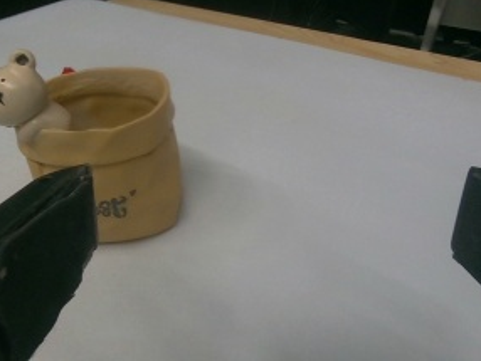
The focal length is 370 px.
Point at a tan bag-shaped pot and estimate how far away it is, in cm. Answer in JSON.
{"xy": [120, 138], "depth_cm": 16.3}
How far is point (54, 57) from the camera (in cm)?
41.8
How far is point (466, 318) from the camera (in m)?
0.165
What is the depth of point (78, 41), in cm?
45.6
